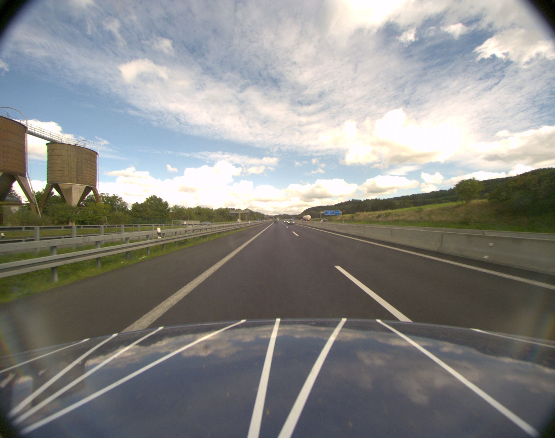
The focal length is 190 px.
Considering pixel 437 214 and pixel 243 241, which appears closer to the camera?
pixel 243 241

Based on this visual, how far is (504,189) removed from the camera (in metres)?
24.2

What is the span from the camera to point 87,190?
36417 millimetres

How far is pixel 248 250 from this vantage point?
10.7 m

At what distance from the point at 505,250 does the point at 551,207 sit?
2507 cm

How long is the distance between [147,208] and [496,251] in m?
81.1

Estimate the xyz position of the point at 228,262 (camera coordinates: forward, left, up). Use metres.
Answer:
(7.95, 2.03, -1.67)

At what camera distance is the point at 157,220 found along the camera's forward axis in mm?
72842

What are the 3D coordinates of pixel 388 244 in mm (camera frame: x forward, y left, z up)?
(11116, -6293, -1324)

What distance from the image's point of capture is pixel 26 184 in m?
27.2

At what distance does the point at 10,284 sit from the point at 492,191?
43.2 meters

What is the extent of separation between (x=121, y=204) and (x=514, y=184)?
8476cm

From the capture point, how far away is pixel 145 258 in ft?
29.6

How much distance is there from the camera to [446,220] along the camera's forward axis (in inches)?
1191

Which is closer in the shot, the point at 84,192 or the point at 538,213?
the point at 538,213

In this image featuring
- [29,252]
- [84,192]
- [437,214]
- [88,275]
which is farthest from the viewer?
[84,192]

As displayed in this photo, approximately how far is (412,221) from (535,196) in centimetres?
1697

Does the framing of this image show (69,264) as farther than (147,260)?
No

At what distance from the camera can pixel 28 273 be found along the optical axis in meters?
4.73

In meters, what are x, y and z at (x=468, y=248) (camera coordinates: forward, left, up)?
(6.72, -6.55, -0.93)

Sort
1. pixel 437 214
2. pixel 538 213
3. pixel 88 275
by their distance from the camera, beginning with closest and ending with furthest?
pixel 88 275, pixel 538 213, pixel 437 214

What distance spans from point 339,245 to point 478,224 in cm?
2587

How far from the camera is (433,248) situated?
8.15 metres
